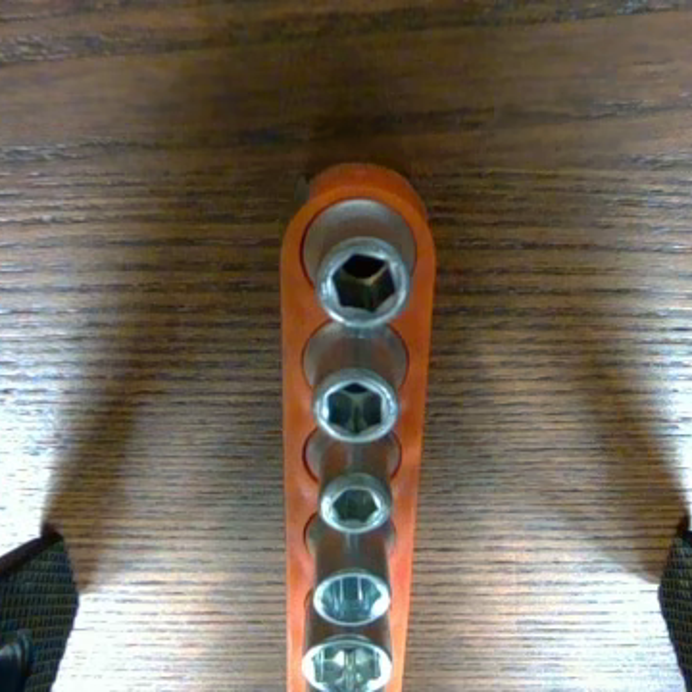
What move in the gripper's own frame would carry the fingertips to the orange bit holder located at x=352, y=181? -> About 0.0 in left, 2.3 in up and 0.3 in back.
